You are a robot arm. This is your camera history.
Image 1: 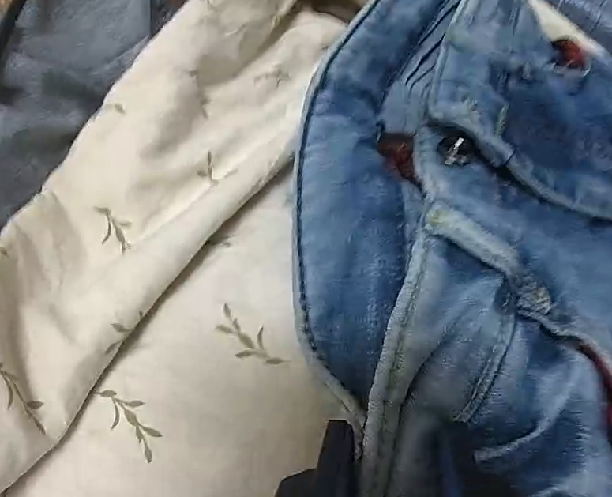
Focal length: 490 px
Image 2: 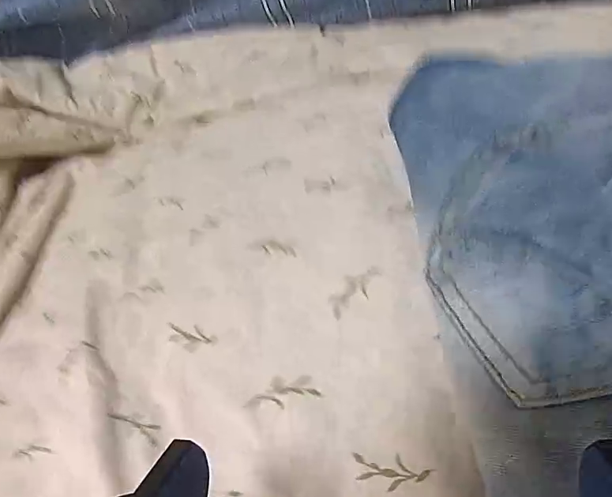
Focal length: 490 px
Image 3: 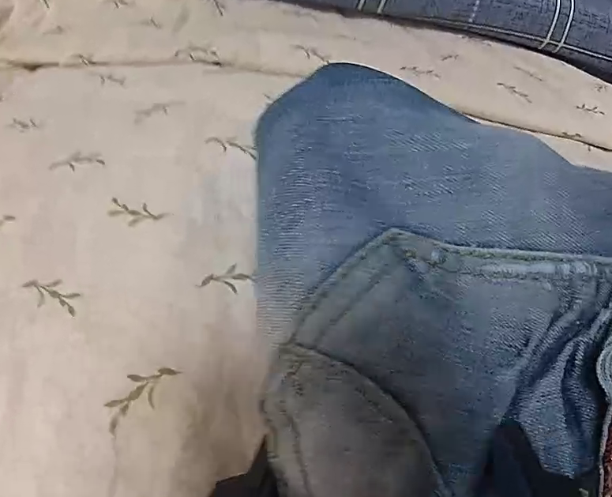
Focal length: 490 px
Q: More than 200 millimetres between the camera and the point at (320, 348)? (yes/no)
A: no
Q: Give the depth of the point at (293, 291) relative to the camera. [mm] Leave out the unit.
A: 122
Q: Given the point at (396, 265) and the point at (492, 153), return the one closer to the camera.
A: point at (396, 265)
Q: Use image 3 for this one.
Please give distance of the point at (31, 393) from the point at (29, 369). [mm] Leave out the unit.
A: 9
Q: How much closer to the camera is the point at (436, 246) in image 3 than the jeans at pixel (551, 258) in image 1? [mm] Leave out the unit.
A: 57
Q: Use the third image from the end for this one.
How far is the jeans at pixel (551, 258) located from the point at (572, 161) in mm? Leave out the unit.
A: 63
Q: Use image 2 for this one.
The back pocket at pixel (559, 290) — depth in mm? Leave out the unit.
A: 129
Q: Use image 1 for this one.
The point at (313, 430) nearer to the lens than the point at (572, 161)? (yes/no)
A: yes
